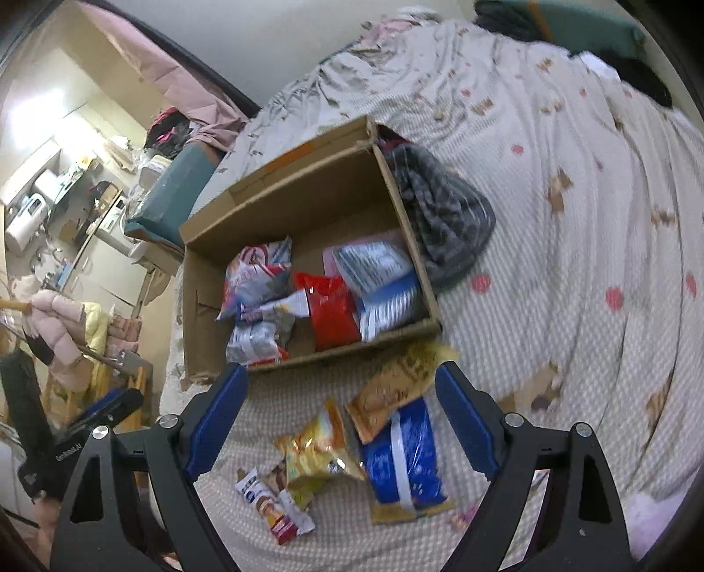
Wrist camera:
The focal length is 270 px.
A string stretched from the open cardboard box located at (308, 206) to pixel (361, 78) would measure 75 centimetres.
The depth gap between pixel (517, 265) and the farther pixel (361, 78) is 48 centimetres.
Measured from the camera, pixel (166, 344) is 152 centimetres away.
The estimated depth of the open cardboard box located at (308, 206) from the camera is 31 centimetres.
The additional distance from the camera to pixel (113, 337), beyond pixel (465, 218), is 139 centimetres.
